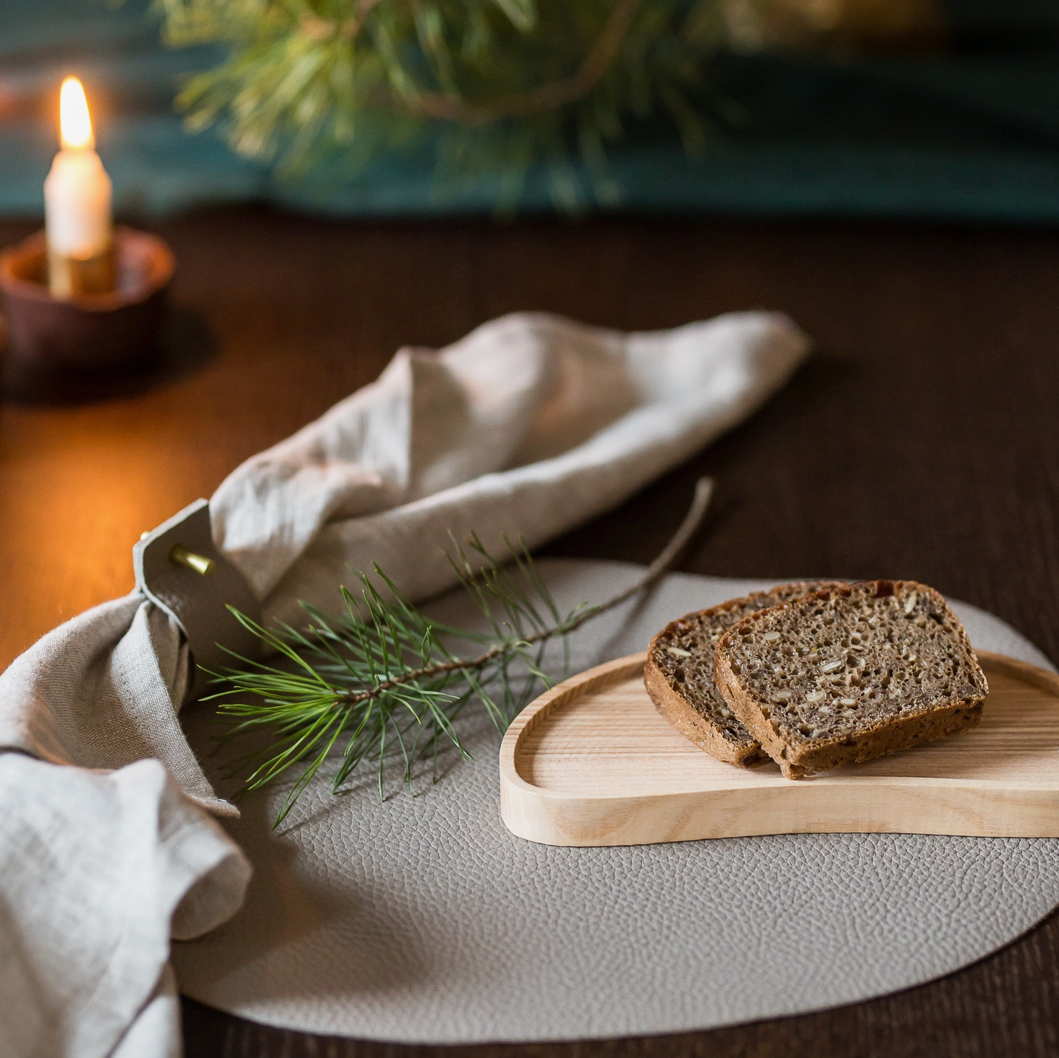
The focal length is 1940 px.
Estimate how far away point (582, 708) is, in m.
0.71
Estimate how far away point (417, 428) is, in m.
0.86
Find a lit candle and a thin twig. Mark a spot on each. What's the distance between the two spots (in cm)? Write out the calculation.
Lit candle: at (78, 205), depth: about 92.7 cm
Thin twig: at (559, 627), depth: about 75.3 cm
Difference in the image plane: about 29.8 cm
Depth difference = 92.7 - 75.3 = 17.4 cm
Distance = sqrt(difference in the image plane^2 + depth difference^2) = sqrt(29.8^2 + 17.4^2) = 34.5 cm
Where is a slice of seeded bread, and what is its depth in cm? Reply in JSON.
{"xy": [850, 673], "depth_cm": 69.0}
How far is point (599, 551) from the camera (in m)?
0.84
